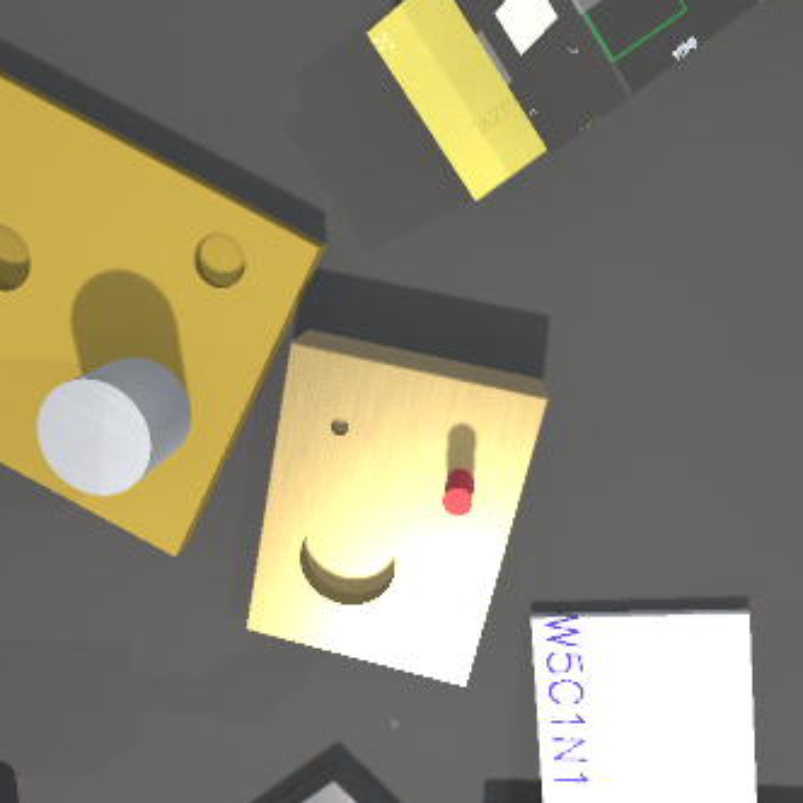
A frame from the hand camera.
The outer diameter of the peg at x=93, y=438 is 37 millimeters.
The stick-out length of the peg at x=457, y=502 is 17 millimeters.
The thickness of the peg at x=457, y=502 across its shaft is 9 millimeters.
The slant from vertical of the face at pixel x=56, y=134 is 90°.
